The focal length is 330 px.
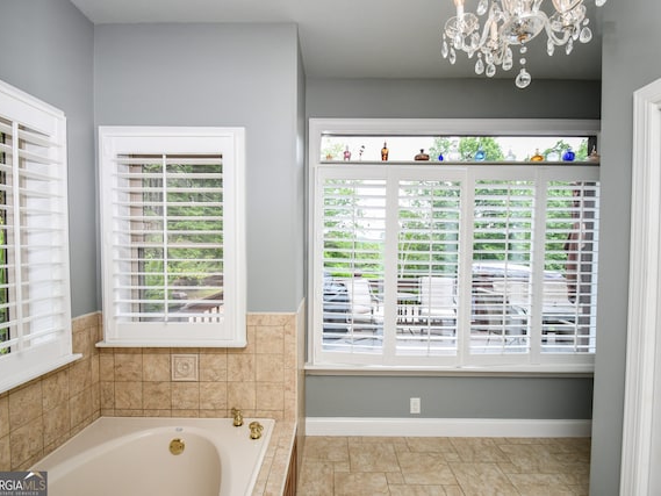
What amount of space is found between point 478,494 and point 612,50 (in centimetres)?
244

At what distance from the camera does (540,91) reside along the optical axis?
242cm

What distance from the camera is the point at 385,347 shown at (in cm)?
245

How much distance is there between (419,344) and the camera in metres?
2.43

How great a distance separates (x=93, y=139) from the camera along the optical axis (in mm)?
1921

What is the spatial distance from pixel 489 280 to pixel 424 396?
1000mm

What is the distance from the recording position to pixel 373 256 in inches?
95.4

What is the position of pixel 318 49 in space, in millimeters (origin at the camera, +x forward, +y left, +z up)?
(2122, 70, 1260)

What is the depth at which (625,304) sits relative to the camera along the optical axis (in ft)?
4.73

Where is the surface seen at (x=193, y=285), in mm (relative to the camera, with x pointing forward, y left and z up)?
(1880, 752, -205)

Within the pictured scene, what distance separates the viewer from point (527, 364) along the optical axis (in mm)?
2411

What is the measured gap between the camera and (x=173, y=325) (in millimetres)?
1889

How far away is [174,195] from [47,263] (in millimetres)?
632

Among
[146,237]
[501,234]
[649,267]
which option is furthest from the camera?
[501,234]

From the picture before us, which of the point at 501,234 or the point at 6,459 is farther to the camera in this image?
the point at 501,234

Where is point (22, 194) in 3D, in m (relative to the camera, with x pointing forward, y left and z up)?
(1.49, 1.31, 0.23)

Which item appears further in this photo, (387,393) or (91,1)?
(387,393)

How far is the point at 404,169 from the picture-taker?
94.8 inches

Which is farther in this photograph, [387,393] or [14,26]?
[387,393]

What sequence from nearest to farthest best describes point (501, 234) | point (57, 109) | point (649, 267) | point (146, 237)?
point (649, 267)
point (57, 109)
point (146, 237)
point (501, 234)

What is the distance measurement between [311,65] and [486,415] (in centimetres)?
286

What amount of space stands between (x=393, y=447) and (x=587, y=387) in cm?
155

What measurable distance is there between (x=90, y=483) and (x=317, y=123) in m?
2.44
